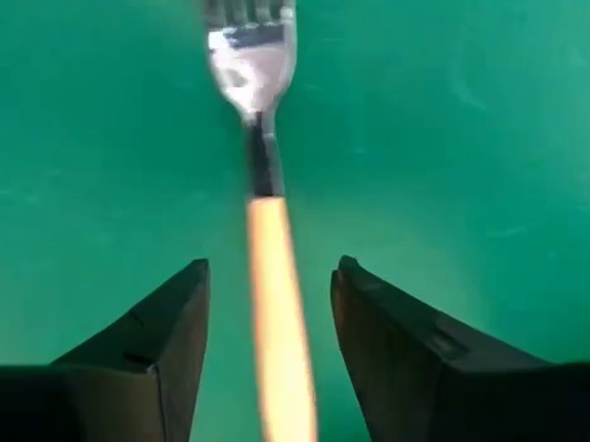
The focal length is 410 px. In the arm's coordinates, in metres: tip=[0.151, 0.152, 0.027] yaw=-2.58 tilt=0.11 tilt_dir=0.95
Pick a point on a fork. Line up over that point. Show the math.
Fork: pixel (262, 202)
Spot straight below the gripper: (282, 224)
Offset right in the image ≈ -0.007 m
Offset up in the image ≈ 0.007 m
Image right, in the arm's axes = (cos(yaw), sin(yaw)) = (cos(-2.58), sin(-2.58)) = (-0.846, -0.533)
Image up, in the arm's axes = (-sin(yaw), cos(yaw)) = (0.533, -0.846)
Move = offset right × image right + offset up × image up = -0.007 × (-0.846, -0.533) + 0.007 × (0.533, -0.846) = (0.010, -0.002) m
New position = tip + move = (0.151, 0.152) + (0.010, -0.002) = (0.161, 0.150) m
Distance to move = √(0.010² + (-0.002)²) = 0.010 m
Lined up already (within 0.02 m)? 0.010 < 0.02, so yes
